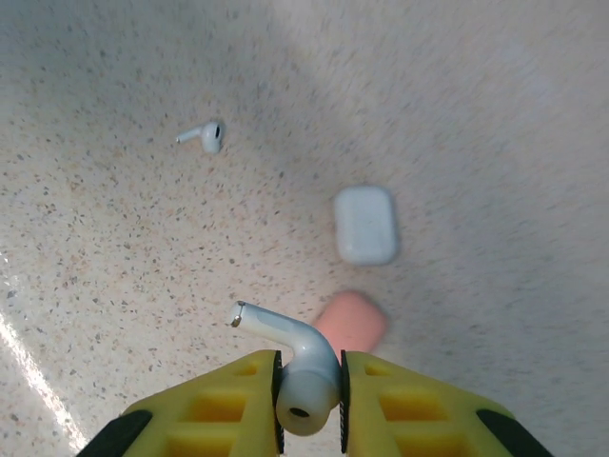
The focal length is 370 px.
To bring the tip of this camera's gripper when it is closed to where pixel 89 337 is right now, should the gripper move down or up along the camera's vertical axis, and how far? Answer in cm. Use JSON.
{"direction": "down", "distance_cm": 3.3}

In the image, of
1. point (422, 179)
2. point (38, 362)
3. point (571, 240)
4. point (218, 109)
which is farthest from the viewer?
point (571, 240)

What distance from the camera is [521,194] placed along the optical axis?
12.95 inches

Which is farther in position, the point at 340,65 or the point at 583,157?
the point at 583,157

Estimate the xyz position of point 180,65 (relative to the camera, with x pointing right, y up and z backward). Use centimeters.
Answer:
(-9.5, 12.6, -27.9)

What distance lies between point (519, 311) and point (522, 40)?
0.260m

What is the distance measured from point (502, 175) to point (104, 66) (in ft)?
1.093

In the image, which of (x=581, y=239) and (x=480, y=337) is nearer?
(x=480, y=337)

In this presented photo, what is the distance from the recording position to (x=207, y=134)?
0.260 m

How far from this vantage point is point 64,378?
230 millimetres

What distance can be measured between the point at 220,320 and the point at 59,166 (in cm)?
15.0

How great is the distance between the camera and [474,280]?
30.4cm

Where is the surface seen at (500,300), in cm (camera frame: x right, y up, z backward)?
(16.2, -5.6, -30.7)

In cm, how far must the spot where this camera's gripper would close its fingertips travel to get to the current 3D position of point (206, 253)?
18.3

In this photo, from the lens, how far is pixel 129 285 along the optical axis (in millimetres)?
246

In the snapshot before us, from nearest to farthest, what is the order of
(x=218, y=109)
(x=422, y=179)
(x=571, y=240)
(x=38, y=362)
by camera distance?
1. (x=38, y=362)
2. (x=218, y=109)
3. (x=422, y=179)
4. (x=571, y=240)

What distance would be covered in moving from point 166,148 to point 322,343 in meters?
0.224

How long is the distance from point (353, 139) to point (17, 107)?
23.9cm

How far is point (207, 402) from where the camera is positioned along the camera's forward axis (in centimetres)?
7.0

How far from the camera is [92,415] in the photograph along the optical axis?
0.230 m

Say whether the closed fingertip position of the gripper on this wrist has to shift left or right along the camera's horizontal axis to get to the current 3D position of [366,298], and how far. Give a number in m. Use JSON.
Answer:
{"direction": "right", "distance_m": 0.045}

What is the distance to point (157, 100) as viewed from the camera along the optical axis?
27.1 centimetres

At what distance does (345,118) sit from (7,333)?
0.907 feet

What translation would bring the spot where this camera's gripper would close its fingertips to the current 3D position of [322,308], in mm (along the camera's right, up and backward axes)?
(10, -21, -179)

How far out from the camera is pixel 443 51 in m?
0.336

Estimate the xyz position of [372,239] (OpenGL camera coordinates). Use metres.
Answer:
(0.048, -0.005, -0.268)
